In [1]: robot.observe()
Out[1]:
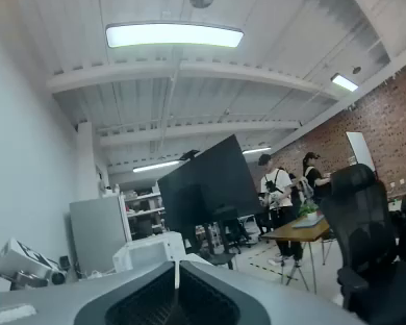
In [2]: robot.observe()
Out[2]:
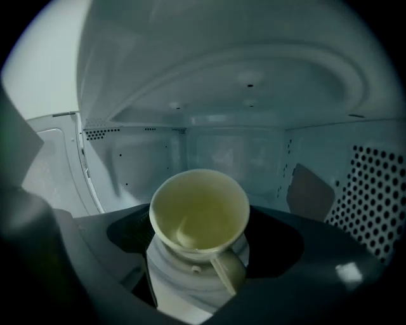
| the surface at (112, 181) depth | 0.14 m |
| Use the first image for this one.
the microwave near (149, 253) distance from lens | 1.01 m |
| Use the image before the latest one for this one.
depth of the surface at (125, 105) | 2.19 m |
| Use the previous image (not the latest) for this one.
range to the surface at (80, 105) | 1.79 m |
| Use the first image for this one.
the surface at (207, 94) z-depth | 2.60 m |
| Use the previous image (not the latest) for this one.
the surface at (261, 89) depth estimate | 2.83 m |
